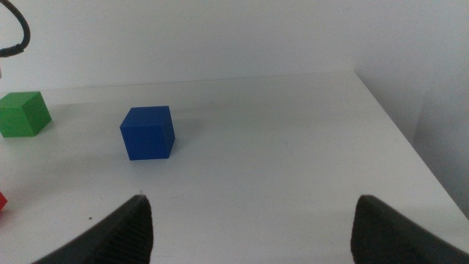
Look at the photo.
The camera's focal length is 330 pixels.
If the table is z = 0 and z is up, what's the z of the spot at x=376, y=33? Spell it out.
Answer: three inches
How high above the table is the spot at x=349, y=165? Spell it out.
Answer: zero inches
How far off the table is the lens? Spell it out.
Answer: ten inches
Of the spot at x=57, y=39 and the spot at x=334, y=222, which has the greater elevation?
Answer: the spot at x=57, y=39
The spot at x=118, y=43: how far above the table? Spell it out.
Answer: three inches
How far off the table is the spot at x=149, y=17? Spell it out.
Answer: five inches
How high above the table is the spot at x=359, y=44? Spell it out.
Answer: two inches
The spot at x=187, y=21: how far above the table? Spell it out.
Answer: five inches
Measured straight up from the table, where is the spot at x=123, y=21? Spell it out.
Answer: five inches
